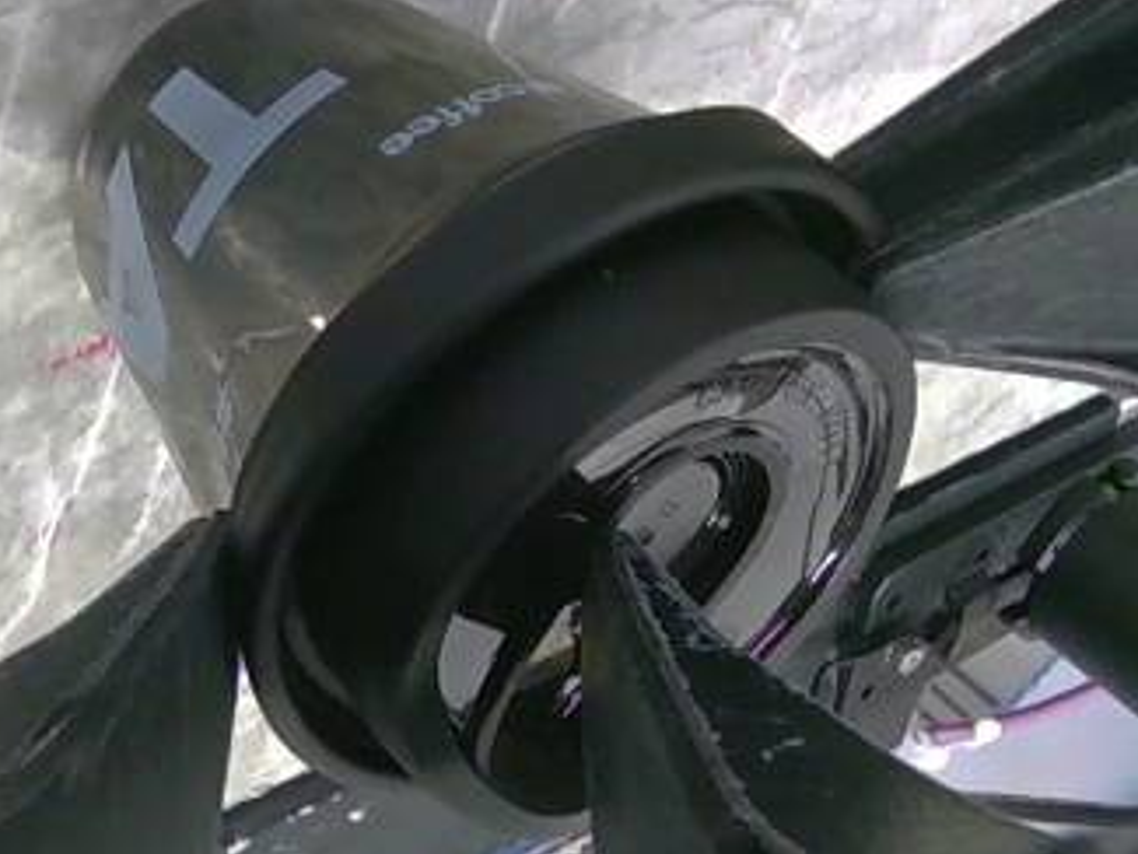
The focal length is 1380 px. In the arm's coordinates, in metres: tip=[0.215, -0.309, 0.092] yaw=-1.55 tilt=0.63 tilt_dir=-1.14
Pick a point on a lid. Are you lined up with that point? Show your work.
Lid: at (751, 435)
Going straight down, the gripper lands at: (410, 553)
Gap right in the image ≈ 0.030 m
Gap up in the image ≈ 0.015 m
Image right, in the arm's axes = (cos(yaw), sin(yaw)) = (cos(-1.55), sin(-1.55)) = (0.021, -1.000)
Image up, in the arm's axes = (-sin(yaw), cos(yaw)) = (1.000, 0.021)
Move = gap right * image right + gap up * image up = 0.030 * (0.021, -1.000) + 0.015 * (1.000, 0.021) = (0.016, -0.030) m
New position = tip + move = (0.215, -0.309) + (0.016, -0.030) = (0.231, -0.339) m
Length of the move = sqrt(0.016^2 + (-0.030)^2) = 0.034 m
Lined up (within 0.02 m)? 0.034 >= 0.02, so no
